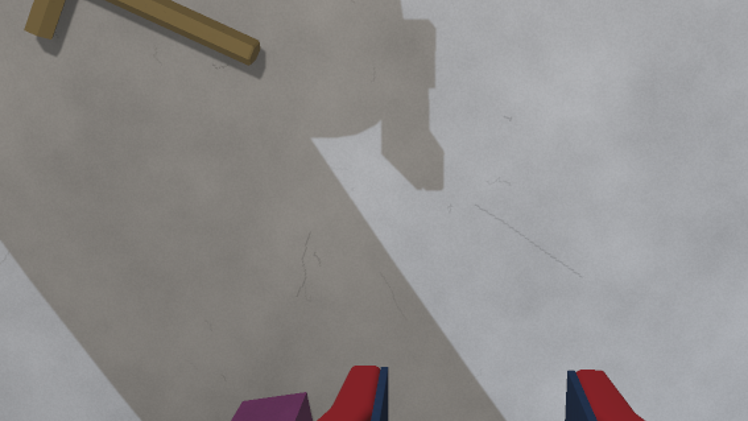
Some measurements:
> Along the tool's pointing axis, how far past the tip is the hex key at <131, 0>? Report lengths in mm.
77
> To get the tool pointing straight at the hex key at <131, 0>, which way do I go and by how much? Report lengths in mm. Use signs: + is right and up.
-115, 98
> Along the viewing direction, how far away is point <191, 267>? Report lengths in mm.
222
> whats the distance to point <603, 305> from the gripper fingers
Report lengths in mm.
101
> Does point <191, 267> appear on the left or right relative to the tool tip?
left
